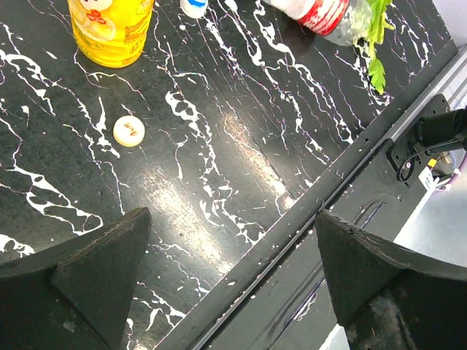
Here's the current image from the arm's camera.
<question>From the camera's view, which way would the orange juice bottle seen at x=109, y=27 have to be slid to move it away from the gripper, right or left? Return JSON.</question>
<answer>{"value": "left"}</answer>
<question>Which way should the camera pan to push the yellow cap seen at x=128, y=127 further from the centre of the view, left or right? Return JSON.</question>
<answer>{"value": "right"}</answer>
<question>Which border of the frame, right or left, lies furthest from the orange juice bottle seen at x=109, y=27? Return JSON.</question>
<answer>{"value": "right"}</answer>
